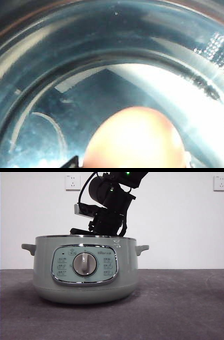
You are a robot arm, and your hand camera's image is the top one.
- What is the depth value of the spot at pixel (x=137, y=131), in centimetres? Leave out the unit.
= 11.5
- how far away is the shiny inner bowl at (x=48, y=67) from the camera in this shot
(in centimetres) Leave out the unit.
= 18.6
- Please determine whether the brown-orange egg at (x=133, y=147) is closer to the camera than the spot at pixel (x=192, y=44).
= Yes
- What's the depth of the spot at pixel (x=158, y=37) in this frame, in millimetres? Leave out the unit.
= 176
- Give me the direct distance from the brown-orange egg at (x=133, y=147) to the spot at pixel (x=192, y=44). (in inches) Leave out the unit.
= 3.3
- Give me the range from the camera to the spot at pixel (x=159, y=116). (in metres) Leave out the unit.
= 0.125
